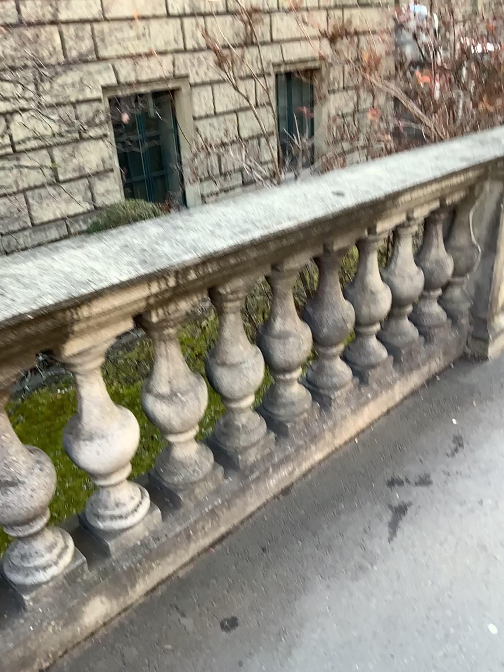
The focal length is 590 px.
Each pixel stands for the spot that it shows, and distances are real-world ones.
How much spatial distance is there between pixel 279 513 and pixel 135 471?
2.02 feet

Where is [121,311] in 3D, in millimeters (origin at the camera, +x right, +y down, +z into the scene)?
(-311, -59, 1395)

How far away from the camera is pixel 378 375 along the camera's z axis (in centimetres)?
253

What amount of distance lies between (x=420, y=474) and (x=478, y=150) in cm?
139

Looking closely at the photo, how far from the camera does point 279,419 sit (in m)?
2.16

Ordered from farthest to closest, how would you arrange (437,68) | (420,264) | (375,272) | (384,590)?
(437,68) → (420,264) → (375,272) → (384,590)

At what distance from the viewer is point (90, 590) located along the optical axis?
167 cm

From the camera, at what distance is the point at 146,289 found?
1.40 metres

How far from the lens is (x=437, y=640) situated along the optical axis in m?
1.66

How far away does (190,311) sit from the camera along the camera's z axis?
1663mm

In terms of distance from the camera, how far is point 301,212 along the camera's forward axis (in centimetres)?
177

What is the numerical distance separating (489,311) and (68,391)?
2.11 metres

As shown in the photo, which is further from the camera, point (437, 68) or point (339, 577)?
point (437, 68)

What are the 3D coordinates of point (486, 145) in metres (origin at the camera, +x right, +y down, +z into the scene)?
(1.03, -0.84, 2.55)

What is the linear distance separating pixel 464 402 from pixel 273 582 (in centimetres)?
131

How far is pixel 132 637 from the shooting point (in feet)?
5.54

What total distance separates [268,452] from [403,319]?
1.00m

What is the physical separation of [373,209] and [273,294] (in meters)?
0.46

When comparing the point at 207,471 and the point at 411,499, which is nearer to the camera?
the point at 207,471

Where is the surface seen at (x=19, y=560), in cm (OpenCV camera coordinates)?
(-61, 59, 156)

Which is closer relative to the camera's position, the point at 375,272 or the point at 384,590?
the point at 384,590

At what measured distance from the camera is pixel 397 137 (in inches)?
128

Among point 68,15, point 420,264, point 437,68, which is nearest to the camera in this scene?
point 68,15
